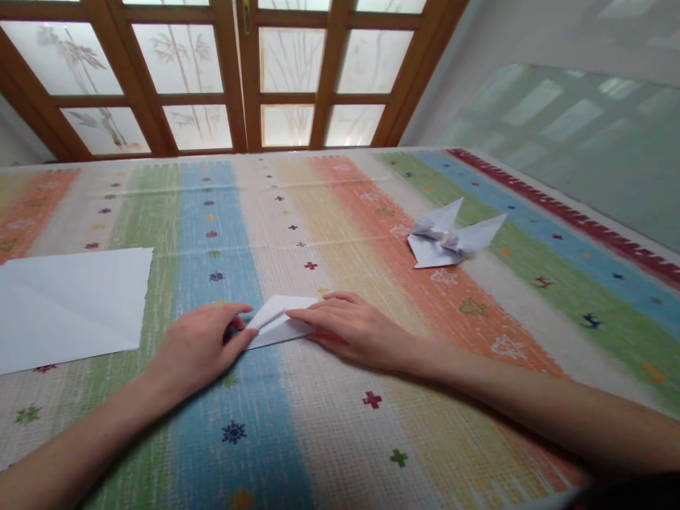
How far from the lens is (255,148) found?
78.35 inches

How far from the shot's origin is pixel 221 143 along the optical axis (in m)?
1.83

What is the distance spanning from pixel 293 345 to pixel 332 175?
1.756 ft

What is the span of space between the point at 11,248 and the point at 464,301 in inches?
28.31

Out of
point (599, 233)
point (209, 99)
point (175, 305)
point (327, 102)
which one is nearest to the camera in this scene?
point (175, 305)

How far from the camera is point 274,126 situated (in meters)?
1.86

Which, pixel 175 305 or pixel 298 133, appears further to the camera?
pixel 298 133

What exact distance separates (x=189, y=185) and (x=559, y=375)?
0.72m

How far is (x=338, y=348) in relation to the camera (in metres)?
0.28

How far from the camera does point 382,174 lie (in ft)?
2.25

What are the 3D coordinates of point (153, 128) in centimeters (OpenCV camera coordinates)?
(-125.6, -114.3, 153.9)

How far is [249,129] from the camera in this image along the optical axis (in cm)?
181.8

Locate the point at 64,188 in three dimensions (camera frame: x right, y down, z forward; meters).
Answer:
(-0.582, -0.194, 0.429)

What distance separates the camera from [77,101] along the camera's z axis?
1235 millimetres

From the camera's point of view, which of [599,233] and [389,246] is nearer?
[389,246]

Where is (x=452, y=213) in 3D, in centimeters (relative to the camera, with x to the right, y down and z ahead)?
(17.6, -8.7, 47.9)

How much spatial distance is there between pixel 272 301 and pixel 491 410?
0.932 feet

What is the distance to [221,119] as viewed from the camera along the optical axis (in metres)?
1.68

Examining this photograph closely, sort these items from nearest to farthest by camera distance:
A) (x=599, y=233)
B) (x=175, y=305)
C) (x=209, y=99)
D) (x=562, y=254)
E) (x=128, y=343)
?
(x=128, y=343) → (x=175, y=305) → (x=562, y=254) → (x=599, y=233) → (x=209, y=99)

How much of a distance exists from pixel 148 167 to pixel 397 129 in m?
2.04

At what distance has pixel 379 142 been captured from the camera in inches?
86.79

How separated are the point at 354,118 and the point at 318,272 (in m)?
2.09

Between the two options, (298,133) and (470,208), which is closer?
(470,208)
